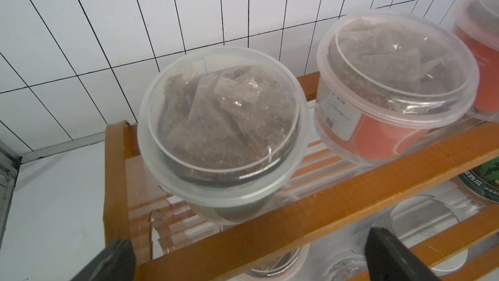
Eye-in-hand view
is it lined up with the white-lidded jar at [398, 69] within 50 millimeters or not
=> no
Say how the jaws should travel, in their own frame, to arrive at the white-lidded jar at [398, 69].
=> right: 84 millimeters, up: 45 millimeters and forward: 59 millimeters
